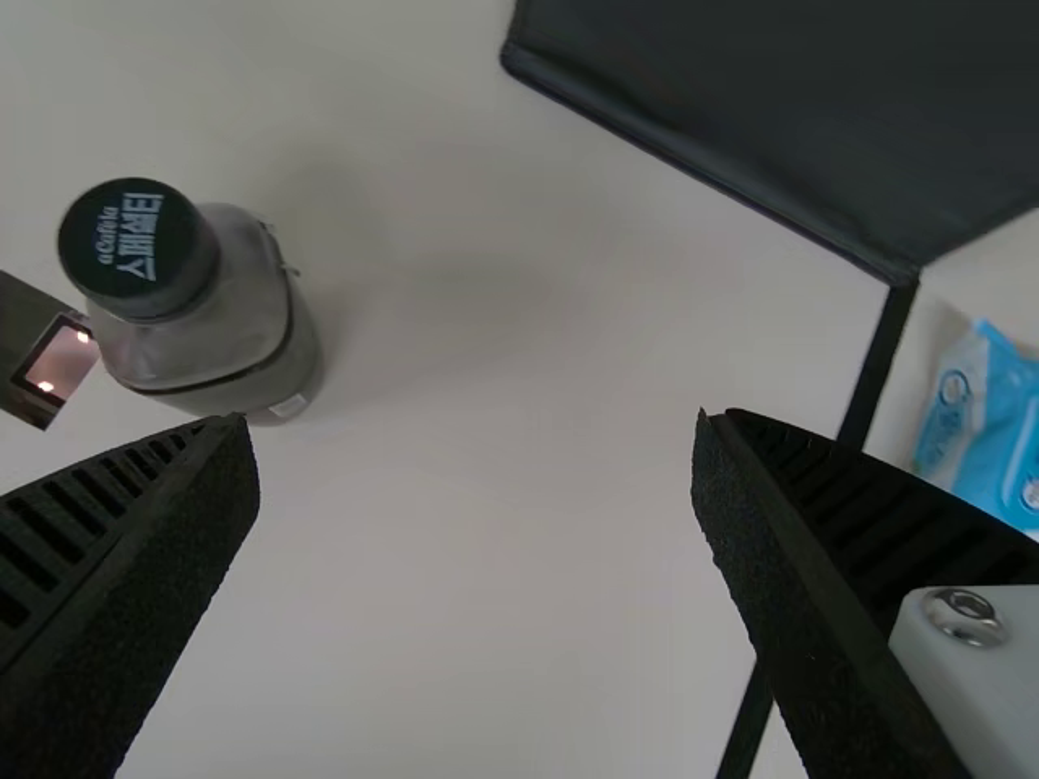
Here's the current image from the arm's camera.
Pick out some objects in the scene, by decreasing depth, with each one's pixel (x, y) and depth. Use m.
blue plastic packet: [978, 442], 0.343 m
black strap: [742, 745], 0.334 m
plastic bottle: [200, 310], 0.196 m

